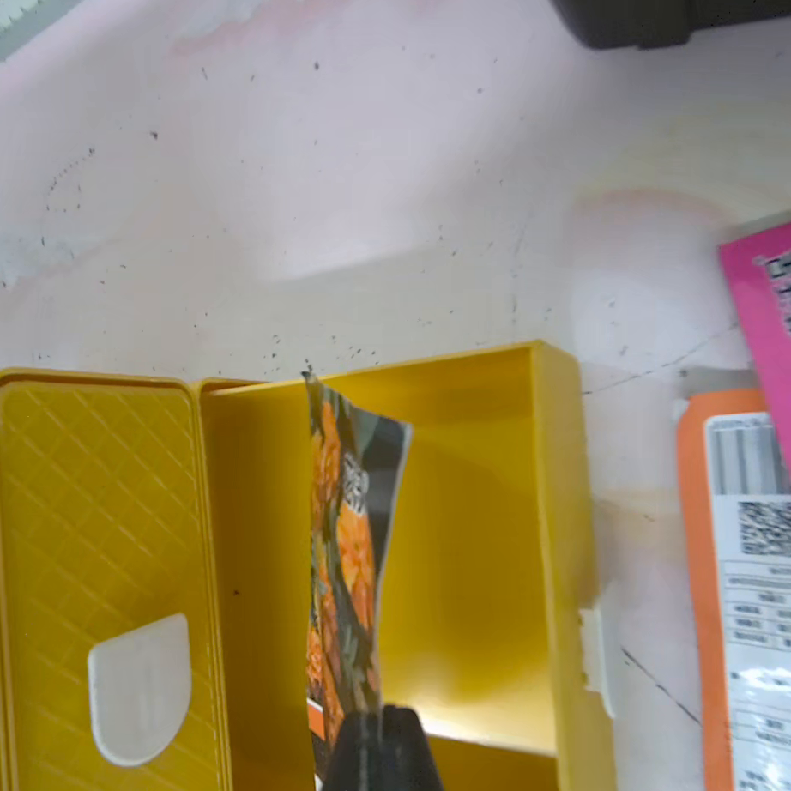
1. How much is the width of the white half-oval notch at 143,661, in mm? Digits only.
32
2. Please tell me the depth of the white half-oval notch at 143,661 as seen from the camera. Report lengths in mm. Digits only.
179
